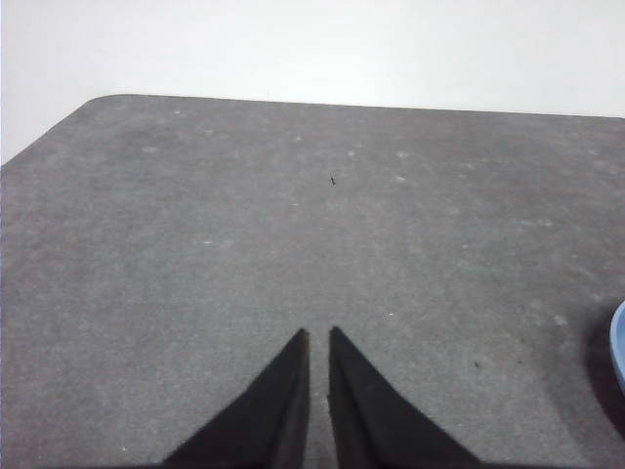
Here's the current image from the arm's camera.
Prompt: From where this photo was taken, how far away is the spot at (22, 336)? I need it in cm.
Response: ~27.1 cm

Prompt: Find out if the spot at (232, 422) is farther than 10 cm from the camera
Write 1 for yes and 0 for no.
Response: 0

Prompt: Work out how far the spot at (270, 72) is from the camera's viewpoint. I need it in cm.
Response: ~68.7 cm

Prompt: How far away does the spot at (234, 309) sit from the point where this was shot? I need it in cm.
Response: ~30.3 cm

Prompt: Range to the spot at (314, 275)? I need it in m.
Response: ~0.340 m

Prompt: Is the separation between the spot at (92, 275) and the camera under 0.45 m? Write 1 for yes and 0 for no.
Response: 1

